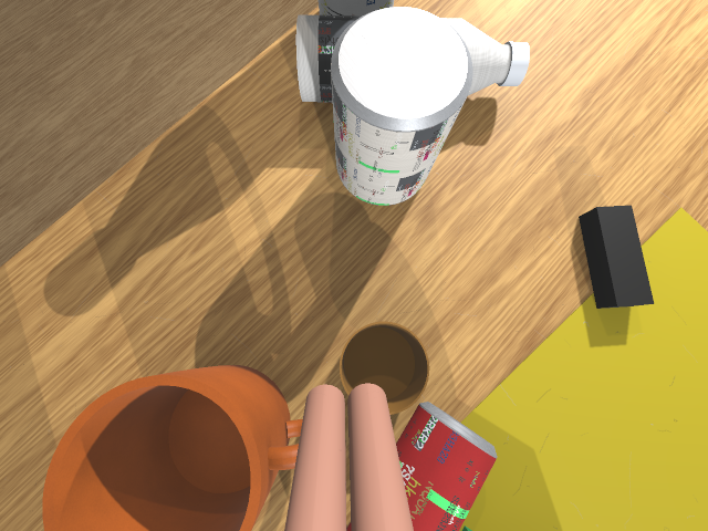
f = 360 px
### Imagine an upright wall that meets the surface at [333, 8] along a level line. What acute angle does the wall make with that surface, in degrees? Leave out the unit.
0

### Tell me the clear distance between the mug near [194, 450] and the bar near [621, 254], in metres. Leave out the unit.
0.211

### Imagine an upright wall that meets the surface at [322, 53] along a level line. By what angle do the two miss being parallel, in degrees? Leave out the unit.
58

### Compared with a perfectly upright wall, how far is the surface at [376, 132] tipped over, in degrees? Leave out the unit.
1

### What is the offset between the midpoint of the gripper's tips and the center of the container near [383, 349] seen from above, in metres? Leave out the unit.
0.023

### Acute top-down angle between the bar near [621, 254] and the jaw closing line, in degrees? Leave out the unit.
88

